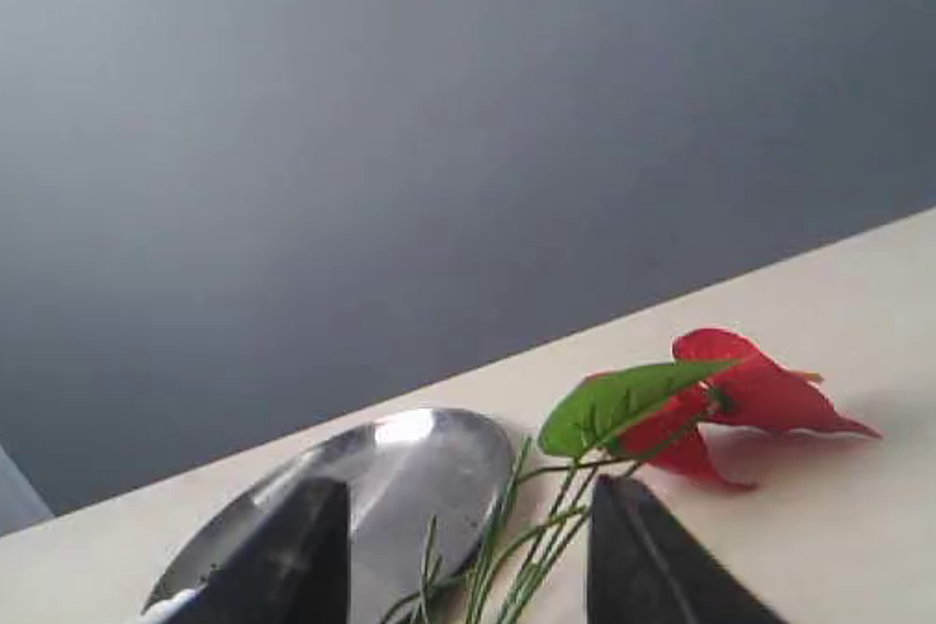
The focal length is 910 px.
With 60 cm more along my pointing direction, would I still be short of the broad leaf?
no

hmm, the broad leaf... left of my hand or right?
right

